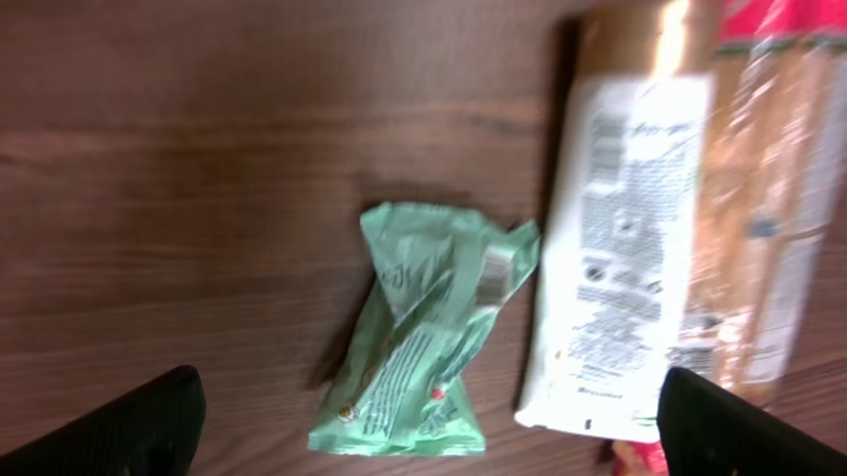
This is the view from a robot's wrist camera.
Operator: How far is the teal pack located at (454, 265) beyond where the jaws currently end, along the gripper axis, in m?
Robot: 0.088 meters
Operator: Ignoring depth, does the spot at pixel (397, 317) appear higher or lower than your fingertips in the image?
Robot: higher
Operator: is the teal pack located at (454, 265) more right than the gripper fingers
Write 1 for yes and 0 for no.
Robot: 1
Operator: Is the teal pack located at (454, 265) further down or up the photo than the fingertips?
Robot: up
